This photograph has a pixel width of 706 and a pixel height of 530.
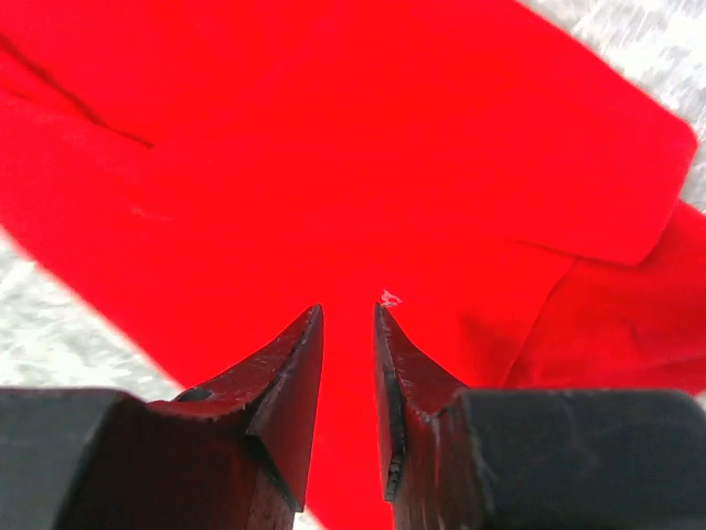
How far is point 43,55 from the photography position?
0.21 meters

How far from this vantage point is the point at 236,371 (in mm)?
90

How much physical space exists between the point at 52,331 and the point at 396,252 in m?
0.22

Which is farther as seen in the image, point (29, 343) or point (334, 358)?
point (29, 343)

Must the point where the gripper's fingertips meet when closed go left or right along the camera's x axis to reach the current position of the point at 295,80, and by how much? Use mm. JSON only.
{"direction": "left", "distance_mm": 23}

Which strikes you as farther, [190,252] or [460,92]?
[190,252]

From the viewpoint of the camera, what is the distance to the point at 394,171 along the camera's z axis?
0.18 metres

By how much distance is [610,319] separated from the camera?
0.584 feet

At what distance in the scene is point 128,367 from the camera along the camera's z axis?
10.07 inches

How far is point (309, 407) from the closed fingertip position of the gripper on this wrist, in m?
0.04

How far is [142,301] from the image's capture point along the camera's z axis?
226 mm

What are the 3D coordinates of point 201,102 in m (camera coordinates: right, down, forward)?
(-0.073, -0.073, 0.197)

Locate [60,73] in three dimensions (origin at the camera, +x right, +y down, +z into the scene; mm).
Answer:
(-147, -92, 209)

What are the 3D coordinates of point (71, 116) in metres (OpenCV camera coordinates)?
(-0.143, -0.072, 0.211)

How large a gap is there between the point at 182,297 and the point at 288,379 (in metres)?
0.15

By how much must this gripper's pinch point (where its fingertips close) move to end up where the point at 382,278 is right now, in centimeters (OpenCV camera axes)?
(1.5, -1.1, 5.0)

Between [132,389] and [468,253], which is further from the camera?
[132,389]

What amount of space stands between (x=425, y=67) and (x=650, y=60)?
0.09m

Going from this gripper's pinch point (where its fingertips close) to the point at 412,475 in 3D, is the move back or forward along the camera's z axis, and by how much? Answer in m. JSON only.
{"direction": "back", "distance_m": 0.093}

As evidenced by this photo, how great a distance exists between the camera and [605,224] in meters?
0.17

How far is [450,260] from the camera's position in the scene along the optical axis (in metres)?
0.19

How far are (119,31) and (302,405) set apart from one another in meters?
0.19

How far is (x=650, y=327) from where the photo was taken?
17.4cm

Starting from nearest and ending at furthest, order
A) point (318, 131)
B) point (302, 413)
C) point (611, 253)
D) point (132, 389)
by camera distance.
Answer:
point (302, 413)
point (611, 253)
point (318, 131)
point (132, 389)

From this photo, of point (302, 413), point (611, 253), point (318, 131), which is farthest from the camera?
point (318, 131)

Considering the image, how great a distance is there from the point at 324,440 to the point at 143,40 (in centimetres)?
21.4

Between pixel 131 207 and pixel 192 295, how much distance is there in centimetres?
5.2
